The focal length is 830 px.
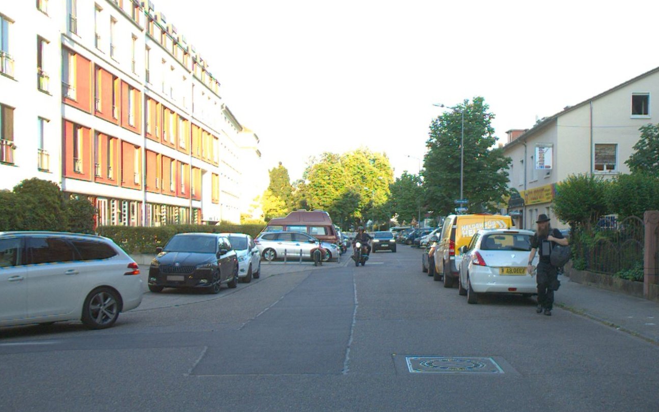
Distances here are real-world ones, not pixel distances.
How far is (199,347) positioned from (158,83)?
52209 millimetres

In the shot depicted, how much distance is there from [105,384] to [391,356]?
3139mm

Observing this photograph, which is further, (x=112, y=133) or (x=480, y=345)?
(x=112, y=133)

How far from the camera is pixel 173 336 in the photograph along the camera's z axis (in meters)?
11.5

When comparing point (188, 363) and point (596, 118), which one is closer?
point (188, 363)

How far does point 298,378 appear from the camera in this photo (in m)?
7.96

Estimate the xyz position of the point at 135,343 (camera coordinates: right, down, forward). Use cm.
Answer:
(-249, 169, 1080)

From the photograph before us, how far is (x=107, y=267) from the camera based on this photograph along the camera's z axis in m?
13.1

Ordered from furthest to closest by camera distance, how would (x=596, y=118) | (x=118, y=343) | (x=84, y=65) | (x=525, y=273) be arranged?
1. (x=596, y=118)
2. (x=84, y=65)
3. (x=525, y=273)
4. (x=118, y=343)

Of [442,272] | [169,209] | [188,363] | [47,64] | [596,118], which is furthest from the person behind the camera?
[169,209]

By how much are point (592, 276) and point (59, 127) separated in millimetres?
29241

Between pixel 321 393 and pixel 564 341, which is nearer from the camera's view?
pixel 321 393

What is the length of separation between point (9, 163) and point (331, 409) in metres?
32.5

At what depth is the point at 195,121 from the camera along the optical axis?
73187 mm

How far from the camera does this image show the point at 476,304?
16015 mm

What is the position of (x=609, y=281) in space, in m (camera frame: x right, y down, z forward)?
(6.66, 1.72, 19.18)

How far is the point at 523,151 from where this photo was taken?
59730 mm

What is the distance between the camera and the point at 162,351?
392 inches

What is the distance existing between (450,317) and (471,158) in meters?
38.1

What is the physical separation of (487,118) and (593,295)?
119 ft

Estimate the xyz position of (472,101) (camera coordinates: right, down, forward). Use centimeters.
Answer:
(913, -634, 5234)

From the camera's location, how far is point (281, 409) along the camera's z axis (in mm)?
6716

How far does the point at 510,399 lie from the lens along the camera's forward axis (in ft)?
23.4
